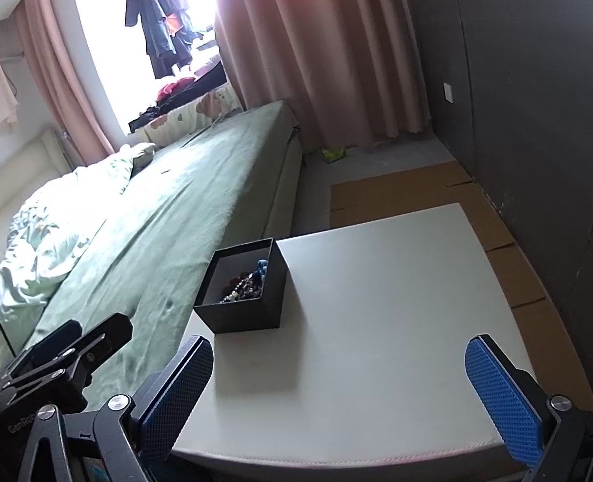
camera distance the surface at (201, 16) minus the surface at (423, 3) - 34.2 inches
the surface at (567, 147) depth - 17.5 inches
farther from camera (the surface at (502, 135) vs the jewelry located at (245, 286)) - the surface at (502, 135)
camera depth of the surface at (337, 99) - 61.1 inches
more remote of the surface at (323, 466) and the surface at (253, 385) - the surface at (253, 385)
